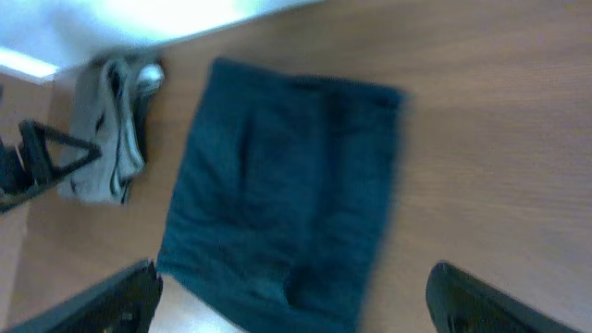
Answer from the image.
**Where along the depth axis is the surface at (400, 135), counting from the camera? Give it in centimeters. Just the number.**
30.1

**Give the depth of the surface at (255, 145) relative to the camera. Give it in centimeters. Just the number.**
36.5

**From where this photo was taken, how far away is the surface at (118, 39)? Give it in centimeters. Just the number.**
56.5

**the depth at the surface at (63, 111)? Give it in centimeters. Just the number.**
76.3

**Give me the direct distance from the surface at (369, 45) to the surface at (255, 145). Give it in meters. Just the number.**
0.173

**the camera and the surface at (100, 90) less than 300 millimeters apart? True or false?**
false

